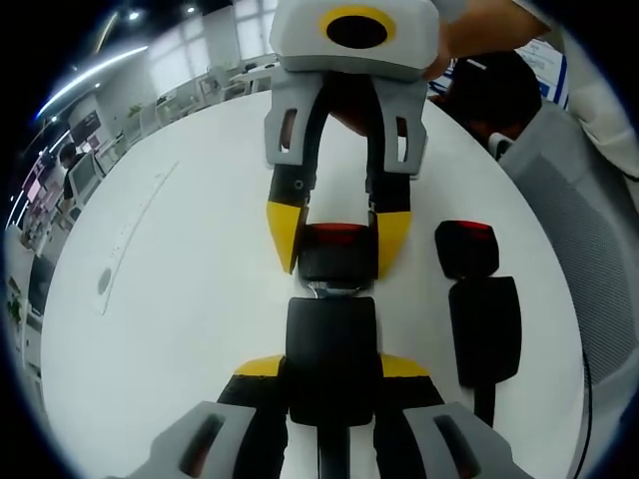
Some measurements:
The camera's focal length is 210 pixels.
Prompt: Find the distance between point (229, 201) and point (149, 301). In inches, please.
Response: 5.4in.

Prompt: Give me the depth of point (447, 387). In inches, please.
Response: 4.3in.

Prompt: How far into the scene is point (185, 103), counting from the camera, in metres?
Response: 2.400m.

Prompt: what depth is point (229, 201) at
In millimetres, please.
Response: 213mm.

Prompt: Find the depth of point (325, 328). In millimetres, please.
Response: 105mm.

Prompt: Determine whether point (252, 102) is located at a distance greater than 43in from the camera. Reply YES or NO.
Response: NO.

